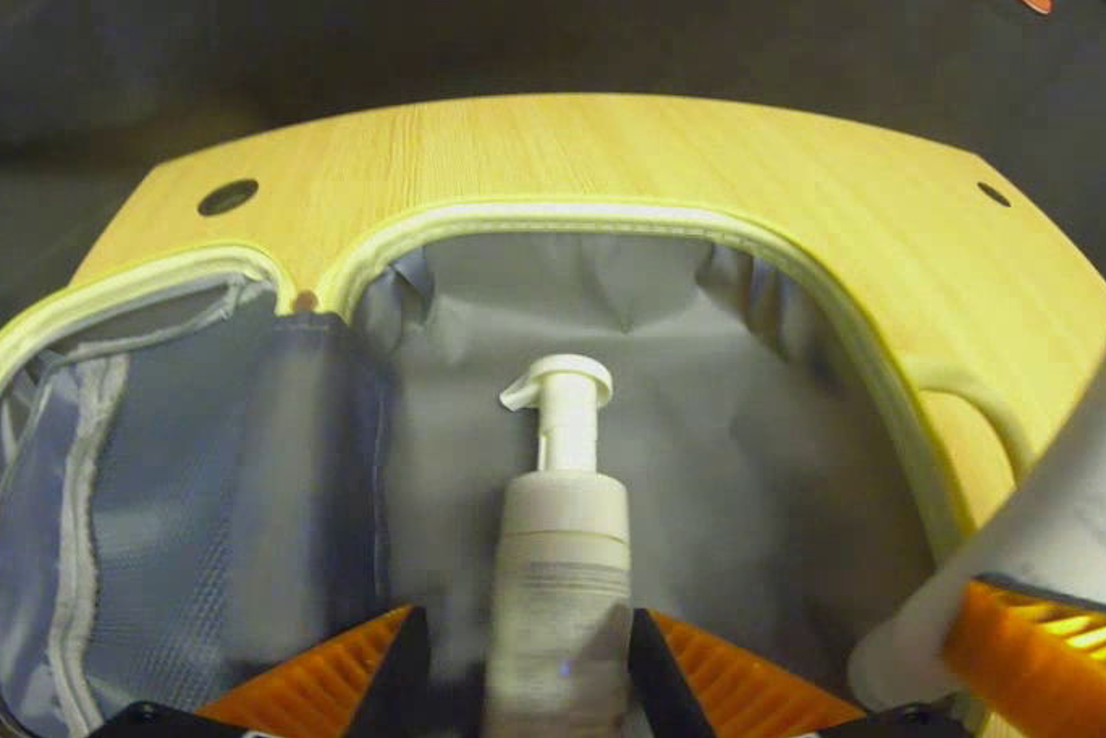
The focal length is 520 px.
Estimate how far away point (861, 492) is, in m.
0.181
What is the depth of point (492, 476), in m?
0.209
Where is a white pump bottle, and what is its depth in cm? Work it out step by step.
Position in the image: (563, 557)
Edges: (497, 578), (628, 586)
Span in the image = sqrt((628 - 497)^2 + (586 - 578)^2) = 131 px
True span ≈ 4.0 cm
Distance = focal length * true span / span in the image = 520 * 4.0 / 131 = 15.9 cm
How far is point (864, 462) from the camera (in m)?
0.183
